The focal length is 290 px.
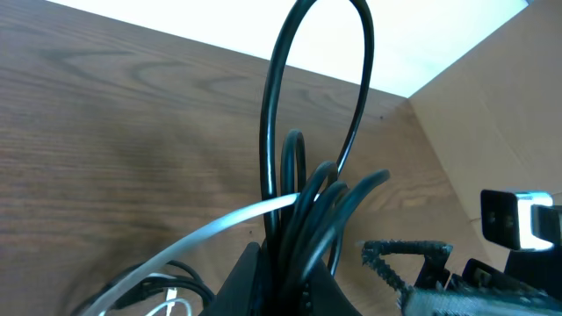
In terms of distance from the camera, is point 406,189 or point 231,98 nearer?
point 231,98

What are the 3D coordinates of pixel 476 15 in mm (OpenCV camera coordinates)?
(453, -335, 661)

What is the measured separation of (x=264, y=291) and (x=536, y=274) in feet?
0.698

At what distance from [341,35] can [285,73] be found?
14.0cm

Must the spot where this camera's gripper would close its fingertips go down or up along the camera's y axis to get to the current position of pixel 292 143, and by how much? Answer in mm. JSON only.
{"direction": "up", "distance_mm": 39}

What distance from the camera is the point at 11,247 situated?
0.856 ft

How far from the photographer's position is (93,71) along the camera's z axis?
0.383m

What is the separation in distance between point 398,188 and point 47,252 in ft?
2.024

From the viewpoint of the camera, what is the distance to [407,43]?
686 mm

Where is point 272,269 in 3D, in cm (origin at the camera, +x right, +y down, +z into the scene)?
(-0.3, 3.4, 8.7)

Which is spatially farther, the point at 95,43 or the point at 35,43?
the point at 95,43

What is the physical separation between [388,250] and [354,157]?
0.374 m

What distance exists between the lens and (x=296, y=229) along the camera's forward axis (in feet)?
0.295

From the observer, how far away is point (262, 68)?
1.916ft

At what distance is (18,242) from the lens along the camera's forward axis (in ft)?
0.868

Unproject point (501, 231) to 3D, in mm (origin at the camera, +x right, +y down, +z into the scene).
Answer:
(161, 54, 208)

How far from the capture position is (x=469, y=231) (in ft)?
2.403

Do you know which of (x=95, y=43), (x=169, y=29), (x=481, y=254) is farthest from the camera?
(x=481, y=254)

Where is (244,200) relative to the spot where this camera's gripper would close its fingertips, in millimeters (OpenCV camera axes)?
(-55, 28, 322)

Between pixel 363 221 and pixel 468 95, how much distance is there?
51.6cm

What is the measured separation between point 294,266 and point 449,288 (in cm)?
22.7

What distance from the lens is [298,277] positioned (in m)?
0.076

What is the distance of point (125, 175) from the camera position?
1.127 ft

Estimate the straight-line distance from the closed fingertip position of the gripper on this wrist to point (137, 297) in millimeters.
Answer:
271

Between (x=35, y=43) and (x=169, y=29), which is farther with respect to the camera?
(x=169, y=29)

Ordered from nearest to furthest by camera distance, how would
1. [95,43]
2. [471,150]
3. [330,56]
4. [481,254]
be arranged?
[95,43] → [330,56] → [481,254] → [471,150]

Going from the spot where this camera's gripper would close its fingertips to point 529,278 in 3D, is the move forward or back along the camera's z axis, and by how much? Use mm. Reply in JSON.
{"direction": "forward", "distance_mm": 100}
